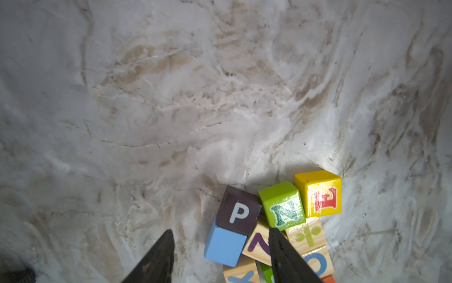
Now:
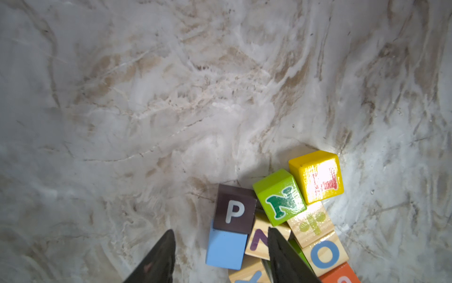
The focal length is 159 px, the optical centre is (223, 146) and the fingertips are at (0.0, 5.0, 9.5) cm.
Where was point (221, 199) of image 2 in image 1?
[228, 200]
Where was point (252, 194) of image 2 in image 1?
[257, 200]
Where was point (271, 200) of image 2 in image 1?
[275, 208]
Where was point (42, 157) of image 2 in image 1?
[60, 130]
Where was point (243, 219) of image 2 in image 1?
[246, 221]
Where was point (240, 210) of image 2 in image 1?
[245, 213]
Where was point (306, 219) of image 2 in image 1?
[302, 231]
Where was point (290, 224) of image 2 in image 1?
[287, 233]
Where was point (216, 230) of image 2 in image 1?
[219, 227]
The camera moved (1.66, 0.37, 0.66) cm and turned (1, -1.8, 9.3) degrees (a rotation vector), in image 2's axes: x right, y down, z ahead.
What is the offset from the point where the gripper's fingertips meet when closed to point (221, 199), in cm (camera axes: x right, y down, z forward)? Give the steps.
In image 1: (228, 200)
Lens distortion: small
Corrected for the turn = (228, 200) rotated by (-1, 1.8, -9.3) degrees = (242, 201)
Shift in x = 242 − 221 = 21 px
Pixels from centre = 242 − 223 = 19 px
Depth = (focal length × move right − pixels from centre × move ahead) / shift = (159 × 1.66 − 19 × 0.66) / 21 = (263.94 − 12.54) / 21 = 251.4 / 21 = 12.0 cm
Right of the camera ≈ -0.2 cm
Down from the camera ≈ 3.7 cm
Offset = (right, down, depth) − fingertips = (-0.2, 3.7, 12.0) − (0.0, 5.0, 9.5) = (-0.2, -1.3, 2.5) cm
Is that point where the fingertips would close? no
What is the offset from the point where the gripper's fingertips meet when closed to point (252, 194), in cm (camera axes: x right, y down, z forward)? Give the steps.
In image 1: (257, 200)
Lens distortion: small
Corrected for the turn = (257, 200) rotated by (-1, 1.8, -9.3) degrees = (271, 197)
Shift in x = 271 − 252 = 19 px
Pixels from centre = 271 − 223 = 48 px
Depth = (focal length × move right − pixels from centre × move ahead) / shift = (159 × 1.66 − 48 × 0.66) / 19 = (263.94 − 31.68) / 19 = 232.26 / 19 = 12.2 cm
Right of the camera ≈ 2.2 cm
Down from the camera ≈ 3.4 cm
Offset = (right, down, depth) − fingertips = (2.2, 3.4, 12.2) − (0.0, 5.0, 9.5) = (2.2, -1.6, 2.7) cm
Is that point where the fingertips would close? no
